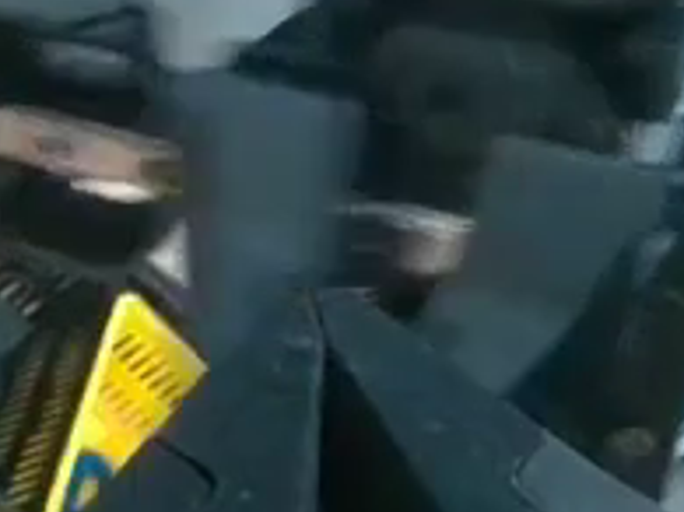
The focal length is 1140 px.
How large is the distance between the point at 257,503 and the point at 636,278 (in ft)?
0.311

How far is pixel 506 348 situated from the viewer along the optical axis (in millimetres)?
149

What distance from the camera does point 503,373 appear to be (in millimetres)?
149

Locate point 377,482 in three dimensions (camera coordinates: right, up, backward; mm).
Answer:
(2, -16, -83)

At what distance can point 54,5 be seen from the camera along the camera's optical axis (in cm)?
19.1

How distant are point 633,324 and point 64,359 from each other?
386 millimetres

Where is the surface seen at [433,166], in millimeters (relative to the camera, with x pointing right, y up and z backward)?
(14, 14, -182)

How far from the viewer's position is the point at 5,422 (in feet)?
1.547

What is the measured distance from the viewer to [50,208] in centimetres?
21.2

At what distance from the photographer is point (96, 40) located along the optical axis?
0.191 m

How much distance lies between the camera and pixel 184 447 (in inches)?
2.90

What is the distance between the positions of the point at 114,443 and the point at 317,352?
19.35 inches

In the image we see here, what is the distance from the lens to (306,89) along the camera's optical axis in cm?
18.3

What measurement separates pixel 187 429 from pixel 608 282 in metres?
0.086

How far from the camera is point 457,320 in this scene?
151mm

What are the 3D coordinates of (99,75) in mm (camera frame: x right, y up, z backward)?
(-42, 31, -193)
